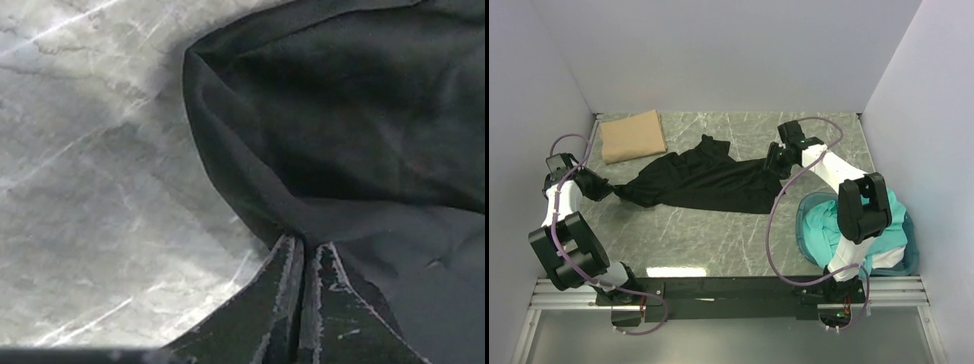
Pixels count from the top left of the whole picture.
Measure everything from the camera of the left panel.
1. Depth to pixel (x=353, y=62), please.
About 234 millimetres from the camera.
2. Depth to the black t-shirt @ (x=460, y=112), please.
About 265 millimetres from the camera.
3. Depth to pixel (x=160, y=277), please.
About 250 millimetres from the camera.
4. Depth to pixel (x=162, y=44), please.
About 205 millimetres from the camera.
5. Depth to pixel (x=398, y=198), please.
About 279 millimetres from the camera.
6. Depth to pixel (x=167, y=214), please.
About 237 millimetres from the camera.
